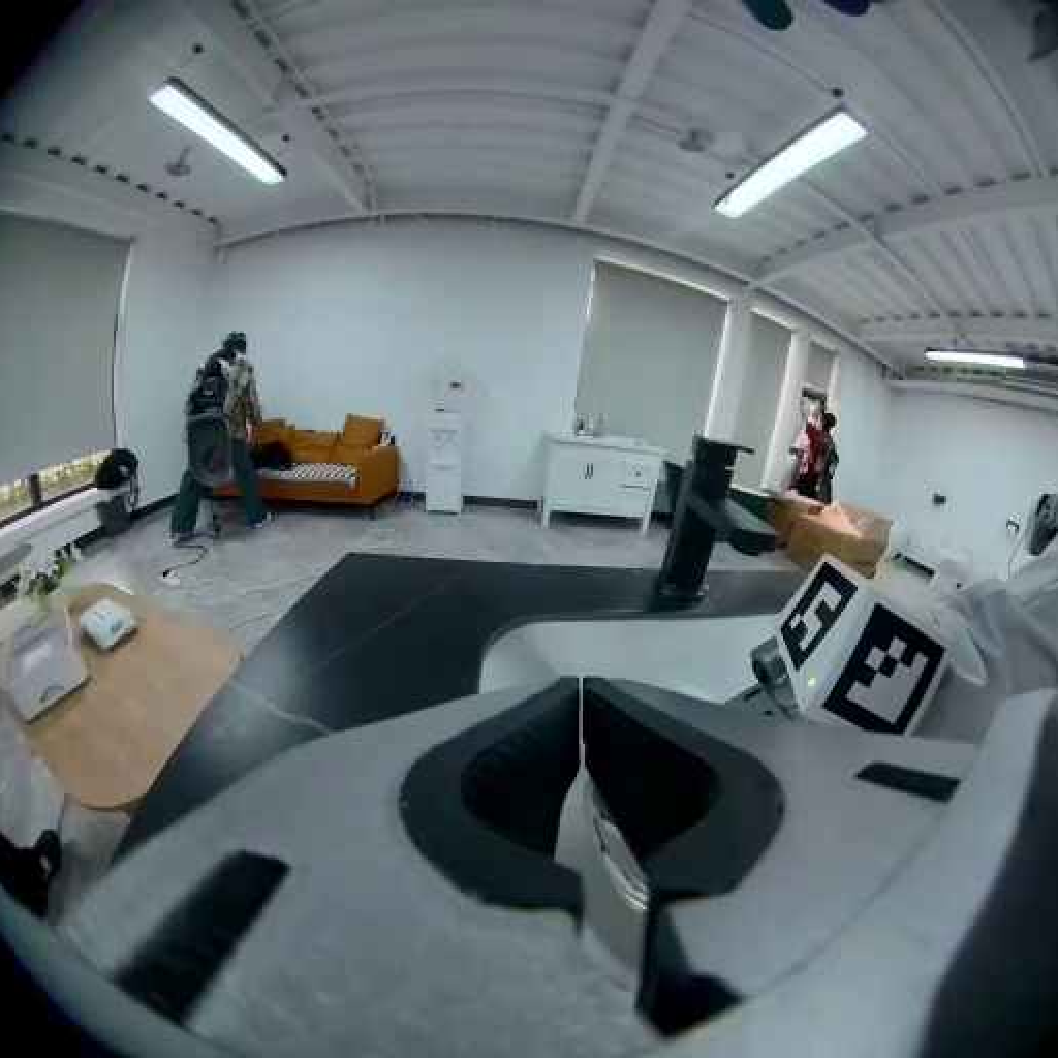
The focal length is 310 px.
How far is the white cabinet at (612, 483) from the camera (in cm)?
271.5
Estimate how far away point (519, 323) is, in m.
2.407
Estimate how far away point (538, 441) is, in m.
2.783
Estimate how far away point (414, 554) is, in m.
1.811
